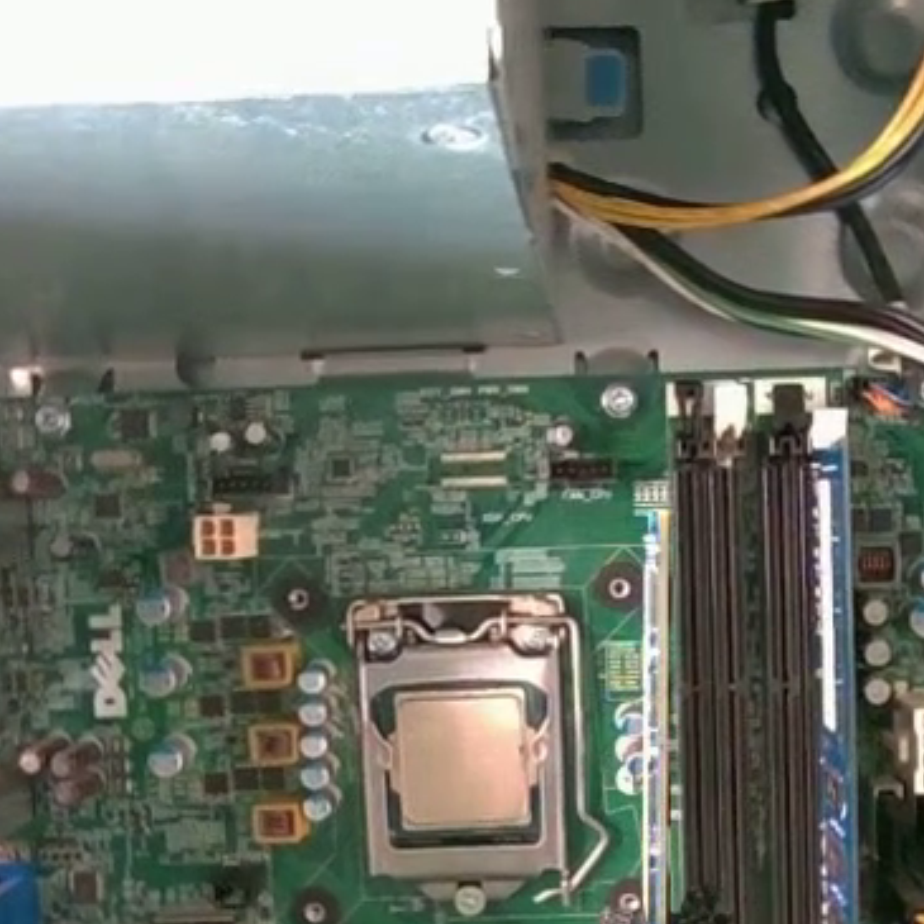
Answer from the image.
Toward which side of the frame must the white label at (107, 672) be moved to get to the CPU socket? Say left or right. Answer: right
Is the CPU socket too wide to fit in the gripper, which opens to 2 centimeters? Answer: yes
